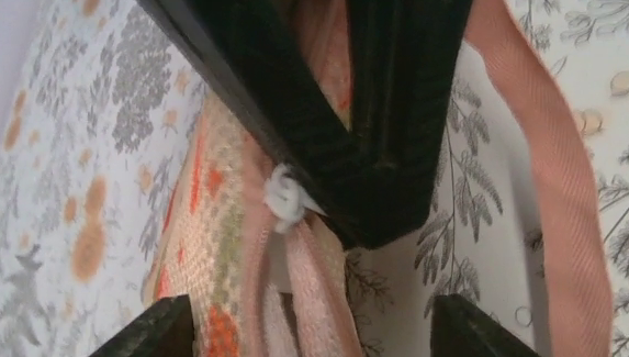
Point <566, 220> appears at a camera distance of 150 mm.
The actual distance between point <566, 220> and point <132, 127> is close to 307 mm.
Depth-wise, of point <607, 256> and point <381, 80>, the nearer is point <381, 80>.
In camera coordinates, point <132, 127> has a depth of 360 mm.
The distance separating point <8, 89> and point <500, 286> is roughly 607 mm.
